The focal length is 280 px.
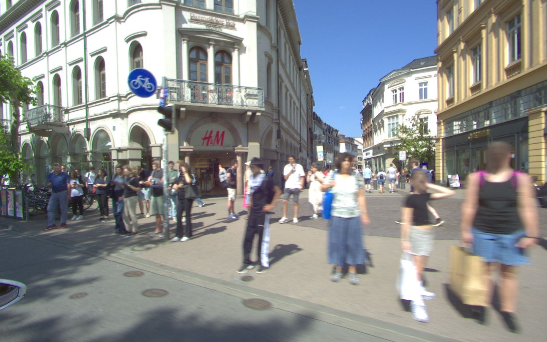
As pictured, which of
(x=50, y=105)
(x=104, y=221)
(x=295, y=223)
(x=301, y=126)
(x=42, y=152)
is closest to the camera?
(x=295, y=223)

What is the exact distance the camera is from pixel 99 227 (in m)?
7.98

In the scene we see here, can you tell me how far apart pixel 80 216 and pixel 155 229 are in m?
3.97

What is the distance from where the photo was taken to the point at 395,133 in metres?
36.9

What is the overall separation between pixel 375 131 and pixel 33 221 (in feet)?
148

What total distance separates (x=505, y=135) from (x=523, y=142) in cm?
128

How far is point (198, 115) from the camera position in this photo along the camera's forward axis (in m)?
13.9

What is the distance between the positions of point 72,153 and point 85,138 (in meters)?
1.14

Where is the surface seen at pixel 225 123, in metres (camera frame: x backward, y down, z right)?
(-14.32, -2.57, -2.49)

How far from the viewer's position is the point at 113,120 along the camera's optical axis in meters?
15.0

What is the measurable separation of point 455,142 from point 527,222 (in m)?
21.1

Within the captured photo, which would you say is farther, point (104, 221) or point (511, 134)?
point (511, 134)

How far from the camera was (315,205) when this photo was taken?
345 inches

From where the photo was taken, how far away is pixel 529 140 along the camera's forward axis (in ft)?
45.4

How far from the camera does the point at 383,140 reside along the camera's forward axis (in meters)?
37.9

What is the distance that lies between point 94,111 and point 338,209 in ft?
55.4

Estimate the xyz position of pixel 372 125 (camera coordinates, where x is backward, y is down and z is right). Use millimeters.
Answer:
(-48898, -8471, 17229)

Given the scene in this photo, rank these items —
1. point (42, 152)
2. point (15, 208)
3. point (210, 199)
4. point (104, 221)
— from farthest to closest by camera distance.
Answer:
1. point (42, 152)
2. point (210, 199)
3. point (15, 208)
4. point (104, 221)

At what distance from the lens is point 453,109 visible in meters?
20.5

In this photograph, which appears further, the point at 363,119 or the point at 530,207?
the point at 363,119

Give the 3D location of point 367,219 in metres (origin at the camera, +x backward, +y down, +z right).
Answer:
(-3.67, 0.55, 1.22)

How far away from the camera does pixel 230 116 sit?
1451 centimetres

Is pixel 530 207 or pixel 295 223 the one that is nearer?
pixel 530 207
